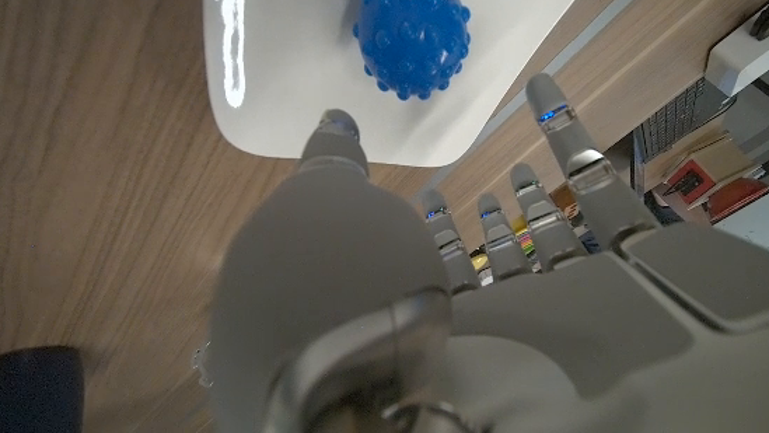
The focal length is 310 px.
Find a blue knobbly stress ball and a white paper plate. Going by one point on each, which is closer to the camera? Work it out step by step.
Blue knobbly stress ball: at (412, 28), depth ≈ 14.2 cm
White paper plate: at (276, 55), depth ≈ 17.3 cm
Depths: 14.2 < 17.3
Closer to the camera: blue knobbly stress ball
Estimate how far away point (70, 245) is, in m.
0.23
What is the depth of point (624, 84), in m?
0.37
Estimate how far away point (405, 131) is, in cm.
25.1
